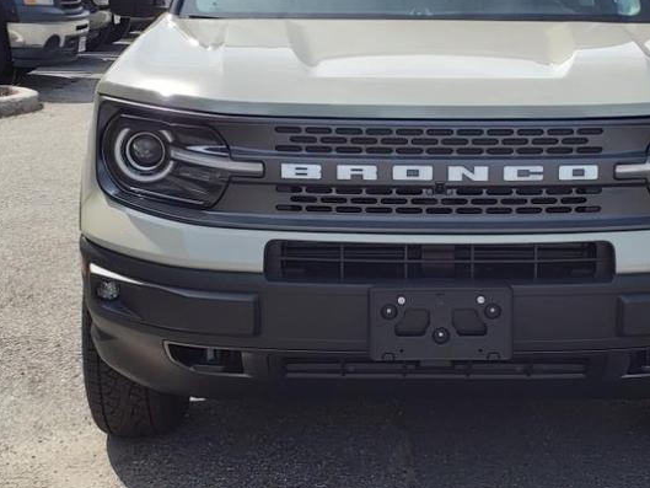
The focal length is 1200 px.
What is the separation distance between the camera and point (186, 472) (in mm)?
3597

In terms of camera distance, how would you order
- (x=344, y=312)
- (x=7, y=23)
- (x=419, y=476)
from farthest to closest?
(x=7, y=23)
(x=419, y=476)
(x=344, y=312)

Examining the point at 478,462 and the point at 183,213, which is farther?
the point at 478,462

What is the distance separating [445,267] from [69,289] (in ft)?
9.65

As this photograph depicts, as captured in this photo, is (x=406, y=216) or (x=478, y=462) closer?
(x=406, y=216)

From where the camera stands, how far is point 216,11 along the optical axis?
13.4 feet

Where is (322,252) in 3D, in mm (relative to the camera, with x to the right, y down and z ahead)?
(-6, 21, 3005)

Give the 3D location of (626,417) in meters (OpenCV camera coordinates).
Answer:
(1.00, 0.58, 3.96)

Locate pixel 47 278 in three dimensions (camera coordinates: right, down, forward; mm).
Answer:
(-1298, 159, 5727)

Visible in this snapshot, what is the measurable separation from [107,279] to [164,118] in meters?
0.45

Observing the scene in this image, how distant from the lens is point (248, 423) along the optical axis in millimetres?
3973

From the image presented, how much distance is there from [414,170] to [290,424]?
1.31 m

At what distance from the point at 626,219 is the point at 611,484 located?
35.5 inches

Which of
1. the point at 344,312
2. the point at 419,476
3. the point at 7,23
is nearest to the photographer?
the point at 344,312

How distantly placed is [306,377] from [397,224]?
0.47 m

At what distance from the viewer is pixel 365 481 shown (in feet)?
11.6

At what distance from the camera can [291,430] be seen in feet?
12.8

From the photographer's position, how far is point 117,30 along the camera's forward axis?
55.8ft

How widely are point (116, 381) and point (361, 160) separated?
1126 millimetres

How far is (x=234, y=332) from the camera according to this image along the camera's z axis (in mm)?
3005

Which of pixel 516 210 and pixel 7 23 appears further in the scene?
pixel 7 23

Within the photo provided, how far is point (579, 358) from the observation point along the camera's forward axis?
302 centimetres

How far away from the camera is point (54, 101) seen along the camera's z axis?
11.9 meters
